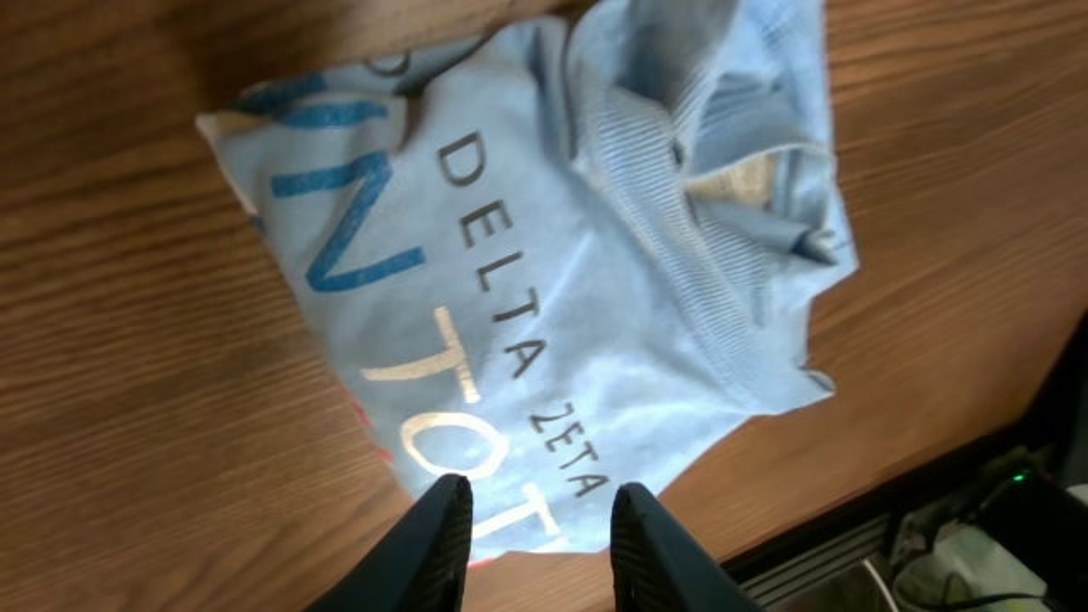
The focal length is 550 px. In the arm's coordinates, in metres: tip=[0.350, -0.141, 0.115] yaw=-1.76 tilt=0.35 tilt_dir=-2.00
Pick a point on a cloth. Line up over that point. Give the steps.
Cloth: at (553, 305)
Where the gripper would land: (456, 303)
Gap right in the image ≈ 0.028 m
Gap up in the image ≈ -0.006 m
Image right, in the arm's axes = (cos(yaw), sin(yaw)) = (cos(-1.76), sin(-1.76)) = (-0.188, -0.982)
Image up, in the arm's axes = (-sin(yaw), cos(yaw)) = (0.982, -0.188)
Move = gap right × image right + gap up × image up = 0.028 × (-0.188, -0.982) + (-0.006) × (0.982, -0.188) = (-0.011, -0.026) m
New position = tip + move = (0.350, -0.141) + (-0.011, -0.026) = (0.339, -0.167) m
Distance to move = √((-0.011)² + (-0.026)²) = 0.028 m
Already lined up (within 0.02 m)? 0.028 ≥ 0.02, so no
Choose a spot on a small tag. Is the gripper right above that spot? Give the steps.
Small tag: at (742, 184)
Where the gripper would land: (456, 303)
Gap right in the image ≈ 0.099 m
Gap up in the image ≈ 0.020 m
Image right, in the arm's axes = (cos(yaw), sin(yaw)) = (cos(-1.76), sin(-1.76)) = (-0.188, -0.982)
Image up, in the arm's axes = (-sin(yaw), cos(yaw)) = (0.982, -0.188)
Move = gap right × image right + gap up × image up = 0.099 × (-0.188, -0.982) + 0.020 × (0.982, -0.188) = (0.001, -0.101) m
New position = tip + move = (0.350, -0.141) + (0.001, -0.101) = (0.351, -0.242) m
Distance to move = √(0.001² + (-0.101)²) = 0.101 m
Lined up (within 0.02 m)? 0.101 ≥ 0.02, so no
